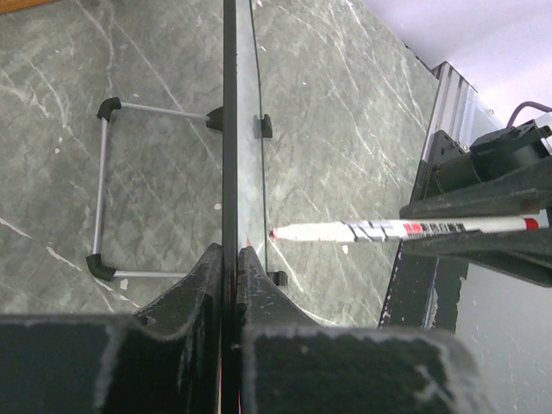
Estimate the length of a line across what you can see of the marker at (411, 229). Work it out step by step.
True size ≈ 12.8 cm
Opposite edges: (270, 234), (538, 225)
Apparent size = √((538 - 270)² + (234 - 225)²) = 268 px
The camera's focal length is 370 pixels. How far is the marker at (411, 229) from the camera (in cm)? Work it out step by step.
Depth = focal length · true size / apparent size = 370 · 12.8 / 268 = 17.7 cm
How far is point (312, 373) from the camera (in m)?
0.032
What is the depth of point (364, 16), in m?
0.602
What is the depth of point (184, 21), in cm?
41.0
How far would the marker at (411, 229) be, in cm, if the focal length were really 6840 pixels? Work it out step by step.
Depth = focal length · true size / apparent size = 6840 · 12.8 / 268 = 326.7 cm
